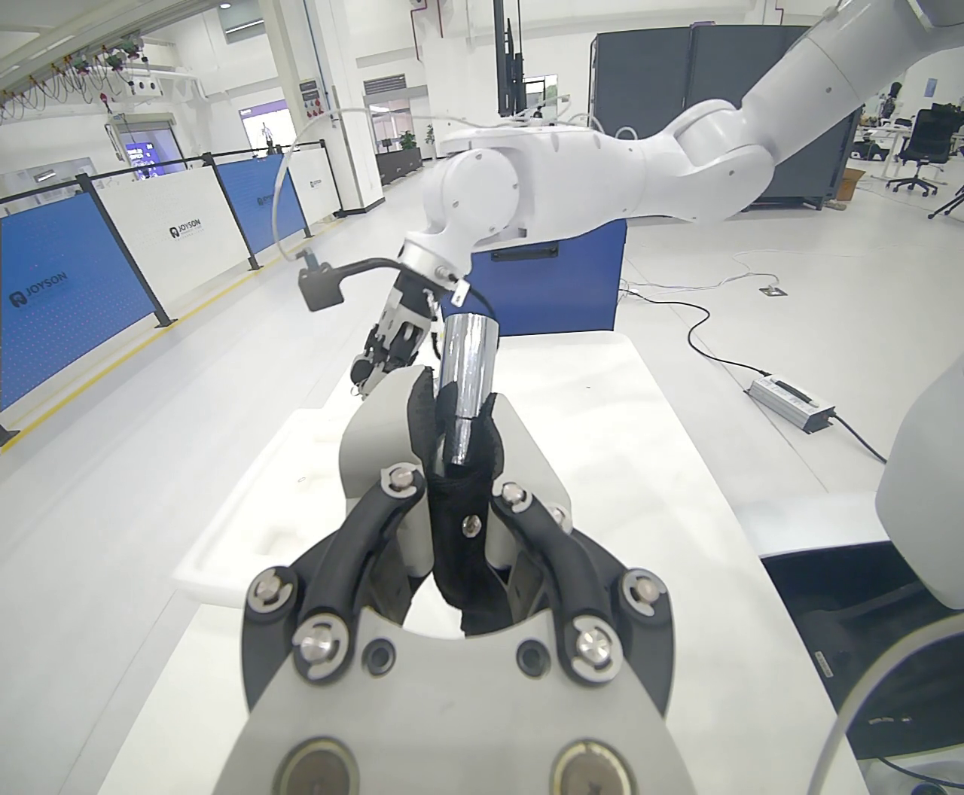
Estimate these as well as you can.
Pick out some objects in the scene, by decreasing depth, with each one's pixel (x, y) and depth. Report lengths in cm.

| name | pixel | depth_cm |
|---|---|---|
| white barrier panel | [312, 180] | 517.1 |
| blue barrier panel | [248, 184] | 397.9 |
| white barrier panel | [180, 229] | 324.5 |
| dark gray cabinet | [641, 80] | 290.9 |
| silver power adapter | [809, 412] | 123.3 |
| blue barrier panel | [571, 284] | 77.2 |
| white plastic tray | [291, 497] | 45.4 |

